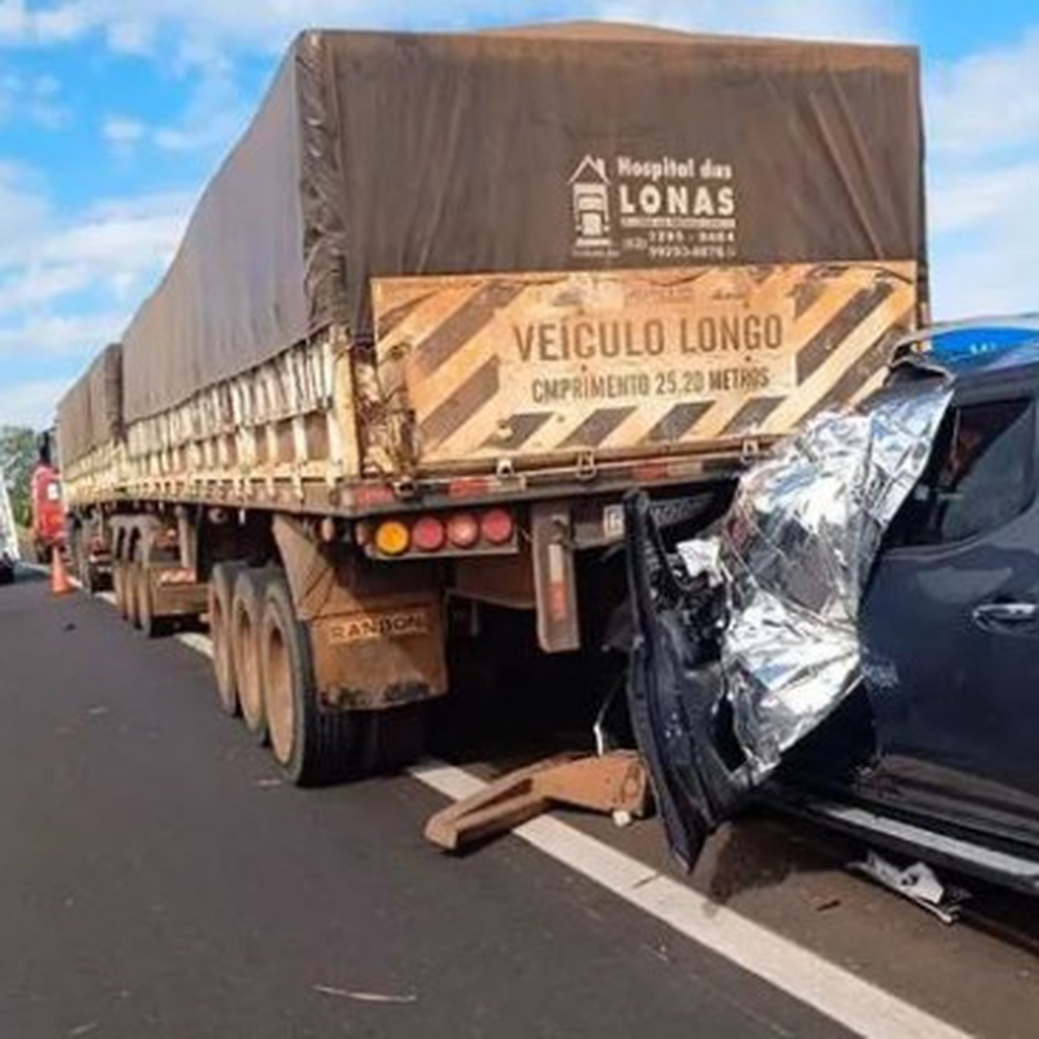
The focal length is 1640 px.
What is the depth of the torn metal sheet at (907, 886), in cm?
512.5
